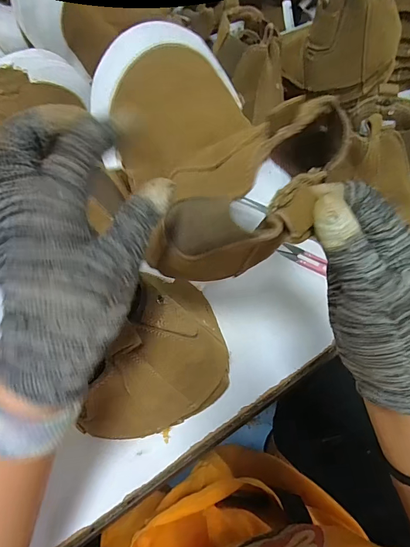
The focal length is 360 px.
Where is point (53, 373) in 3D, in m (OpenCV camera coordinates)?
(-0.077, 0.051, 0.182)

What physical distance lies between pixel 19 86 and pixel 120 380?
19.17 inches

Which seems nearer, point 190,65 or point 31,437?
point 31,437

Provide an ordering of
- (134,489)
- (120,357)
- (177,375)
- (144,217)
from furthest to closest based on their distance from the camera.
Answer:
(134,489)
(177,375)
(120,357)
(144,217)

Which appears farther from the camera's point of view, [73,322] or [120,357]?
[120,357]

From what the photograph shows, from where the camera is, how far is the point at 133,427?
12.83 inches

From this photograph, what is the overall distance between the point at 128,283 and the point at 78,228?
0.038m

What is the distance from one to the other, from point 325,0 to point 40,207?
468mm

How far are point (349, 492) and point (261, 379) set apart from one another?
25.5 cm

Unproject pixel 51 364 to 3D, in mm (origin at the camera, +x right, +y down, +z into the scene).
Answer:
(-77, 46, 180)

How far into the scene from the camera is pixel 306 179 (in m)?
0.215

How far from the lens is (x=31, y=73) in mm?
539

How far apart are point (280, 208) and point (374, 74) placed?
0.456 m

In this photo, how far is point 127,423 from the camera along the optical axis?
0.319 m

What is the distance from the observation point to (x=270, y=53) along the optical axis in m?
0.454

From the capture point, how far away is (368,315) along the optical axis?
199 mm

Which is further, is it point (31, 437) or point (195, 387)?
point (195, 387)

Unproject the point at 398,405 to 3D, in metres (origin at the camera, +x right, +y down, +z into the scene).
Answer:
(0.120, 0.082, 0.221)

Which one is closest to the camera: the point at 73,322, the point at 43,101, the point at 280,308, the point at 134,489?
the point at 73,322

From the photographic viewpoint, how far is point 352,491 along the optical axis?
499mm

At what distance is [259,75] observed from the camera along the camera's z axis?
17.89 inches

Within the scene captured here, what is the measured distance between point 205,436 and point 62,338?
0.816ft

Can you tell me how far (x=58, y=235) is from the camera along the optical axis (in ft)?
0.572
